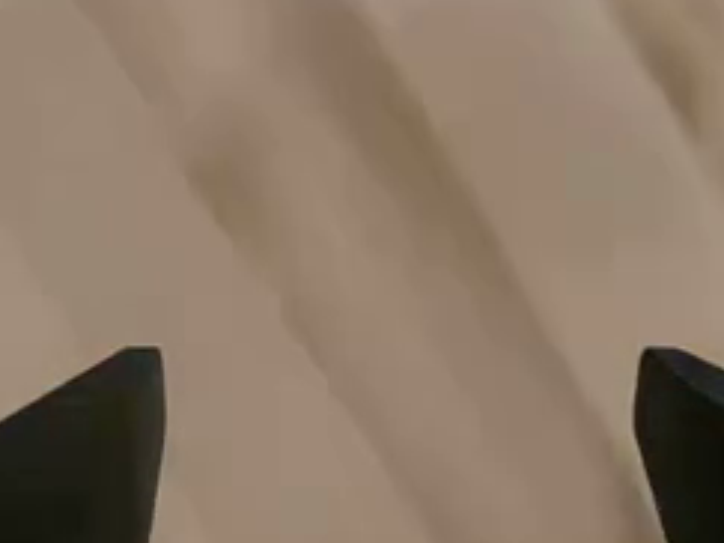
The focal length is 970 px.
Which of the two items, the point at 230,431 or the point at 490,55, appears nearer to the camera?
the point at 490,55

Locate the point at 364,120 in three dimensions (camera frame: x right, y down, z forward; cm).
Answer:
(0.0, -3.2, 20.1)

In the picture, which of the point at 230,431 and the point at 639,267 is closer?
the point at 639,267

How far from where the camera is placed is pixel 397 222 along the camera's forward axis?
20.5 centimetres

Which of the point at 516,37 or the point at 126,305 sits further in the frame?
the point at 126,305

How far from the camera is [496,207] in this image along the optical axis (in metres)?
0.201

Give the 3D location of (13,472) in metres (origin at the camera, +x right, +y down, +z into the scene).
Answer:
(-0.027, 0.015, 0.073)

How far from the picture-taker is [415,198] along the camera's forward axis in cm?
20.3

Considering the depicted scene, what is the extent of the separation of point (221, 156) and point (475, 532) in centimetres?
10.0

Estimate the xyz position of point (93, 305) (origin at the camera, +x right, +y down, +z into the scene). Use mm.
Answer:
(-62, 8, 220)

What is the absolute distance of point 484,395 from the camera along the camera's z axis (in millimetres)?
211

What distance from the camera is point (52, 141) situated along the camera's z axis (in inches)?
8.37

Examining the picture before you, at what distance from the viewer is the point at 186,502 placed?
22.9 cm

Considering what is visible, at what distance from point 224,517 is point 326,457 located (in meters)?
0.029

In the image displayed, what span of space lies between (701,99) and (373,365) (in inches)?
3.42

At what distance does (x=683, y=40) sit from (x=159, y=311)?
12.5 cm

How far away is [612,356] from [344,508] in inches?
2.72

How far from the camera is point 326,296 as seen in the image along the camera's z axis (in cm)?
21.1

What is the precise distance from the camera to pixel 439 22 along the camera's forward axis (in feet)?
0.634

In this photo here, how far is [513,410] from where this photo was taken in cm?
21.1

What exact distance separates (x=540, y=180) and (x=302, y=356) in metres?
0.065
